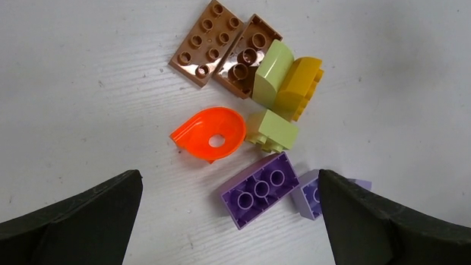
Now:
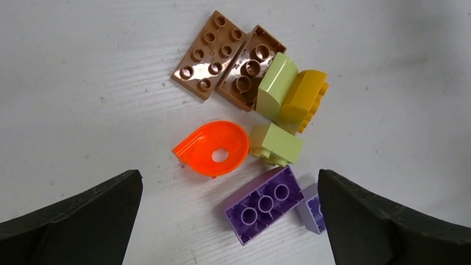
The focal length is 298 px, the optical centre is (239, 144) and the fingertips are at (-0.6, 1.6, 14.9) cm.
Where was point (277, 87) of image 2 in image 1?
[274, 73]
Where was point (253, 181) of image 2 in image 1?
[249, 168]
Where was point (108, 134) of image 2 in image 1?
[106, 118]
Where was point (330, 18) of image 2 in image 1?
[324, 10]
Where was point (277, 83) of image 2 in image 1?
[274, 70]
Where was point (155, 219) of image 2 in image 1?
[152, 204]
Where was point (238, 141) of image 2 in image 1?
[235, 127]
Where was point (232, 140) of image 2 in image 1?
[229, 126]
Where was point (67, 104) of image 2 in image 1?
[66, 88]
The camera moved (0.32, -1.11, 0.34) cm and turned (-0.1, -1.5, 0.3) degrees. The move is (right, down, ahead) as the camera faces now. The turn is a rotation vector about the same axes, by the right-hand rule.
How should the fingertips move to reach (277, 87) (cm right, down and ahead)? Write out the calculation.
Same point in image 1: (274, 73)
Lens distortion: small
With the camera's turn undone = (274, 73) rotated by (0.1, 1.5, -0.3) degrees = (282, 72)
Parallax in y = 72 - 87 = -15 px
Pixels from centre = 72 - 144 = -72 px
Depth = (focal length · move down - pixels from centre · move ahead) / parallax = (298 · (-1.11) - (-72) · 0.34) / (-15) = (-330.78 - (-24.48)) / (-15) = -306.3 / (-15) = 20.4 cm
Right of the camera = (x - centre x) · depth / focal length = (277 - 239) · 20.4 / 298 = 2.6 cm
Down from the camera = (y - centre y) · depth / focal length = (87 - 144) · 20.4 / 298 = -3.9 cm
Offset = (right, down, depth) - fingertips = (2.6, -3.9, 20.4) - (-0.6, 1.6, 14.9) = (3.2, -5.5, 5.5) cm
If I closed now, would that point be between the fingertips? no
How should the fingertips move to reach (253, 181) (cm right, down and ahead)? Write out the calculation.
Same point in image 1: (249, 168)
Lens distortion: small
With the camera's turn undone = (249, 168) rotated by (0.1, 1.5, -0.3) degrees = (257, 167)
Parallax in y = 167 - 181 = -14 px
Pixels from centre = 167 - 144 = 23 px
Depth = (focal length · move down - pixels from centre · move ahead) / parallax = (298 · (-1.11) - 23 · 0.34) / (-14) = (-330.78 - 7.82) / (-14) = -338.6 / (-14) = 24.2 cm
Right of the camera = (x - centre x) · depth / focal length = (253 - 239) · 24.2 / 298 = 1.1 cm
Down from the camera = (y - centre y) · depth / focal length = (181 - 144) · 24.2 / 298 = 3.0 cm
Offset = (right, down, depth) - fingertips = (1.1, 3.0, 24.2) - (-0.6, 1.6, 14.9) = (1.7, 1.4, 9.3) cm
If I closed now, would that point be between the fingertips? no
